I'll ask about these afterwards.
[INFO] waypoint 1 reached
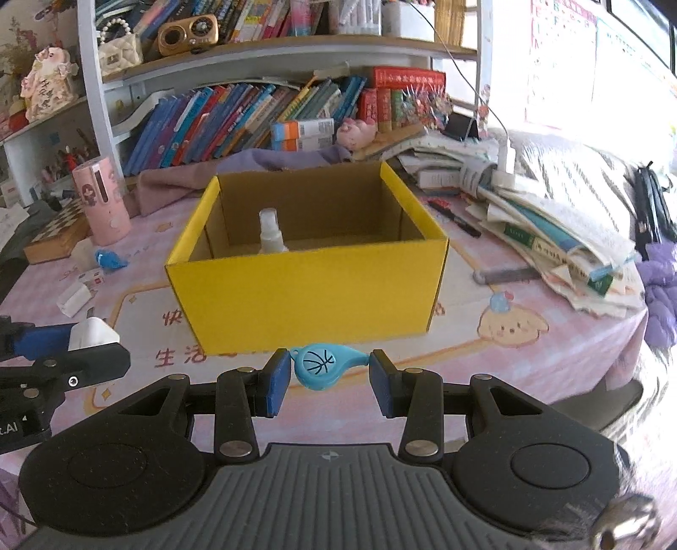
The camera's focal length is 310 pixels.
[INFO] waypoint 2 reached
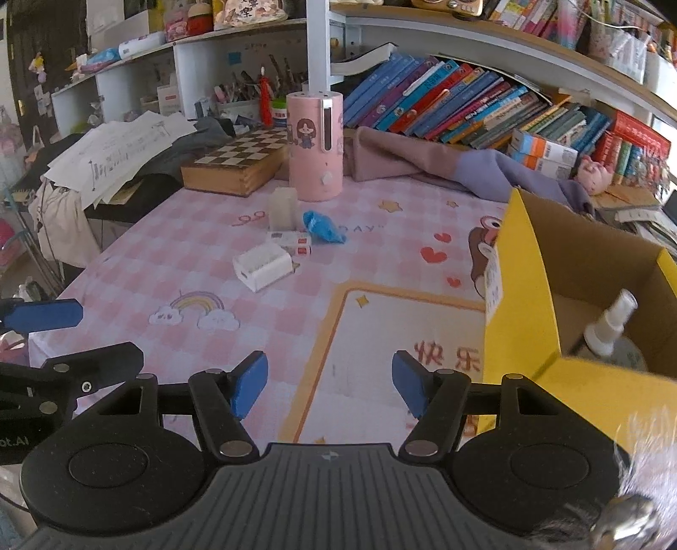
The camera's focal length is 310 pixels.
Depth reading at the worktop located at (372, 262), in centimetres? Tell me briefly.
36.9 cm.
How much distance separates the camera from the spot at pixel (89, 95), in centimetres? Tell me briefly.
79.7 cm or so.
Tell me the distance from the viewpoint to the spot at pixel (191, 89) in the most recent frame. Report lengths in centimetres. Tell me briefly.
Somewhere near 70.9 cm.
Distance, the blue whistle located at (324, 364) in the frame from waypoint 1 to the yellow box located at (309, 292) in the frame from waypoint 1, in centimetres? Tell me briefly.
Best guess: 12.8 cm.
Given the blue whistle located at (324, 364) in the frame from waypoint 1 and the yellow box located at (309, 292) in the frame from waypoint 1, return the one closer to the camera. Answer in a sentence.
The blue whistle is in front.
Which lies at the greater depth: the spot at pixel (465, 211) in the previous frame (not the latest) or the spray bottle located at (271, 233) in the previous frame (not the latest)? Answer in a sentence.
The spot at pixel (465, 211) in the previous frame (not the latest) is farther.
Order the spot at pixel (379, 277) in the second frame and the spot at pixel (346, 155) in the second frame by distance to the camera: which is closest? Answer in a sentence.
It's the spot at pixel (379, 277) in the second frame.
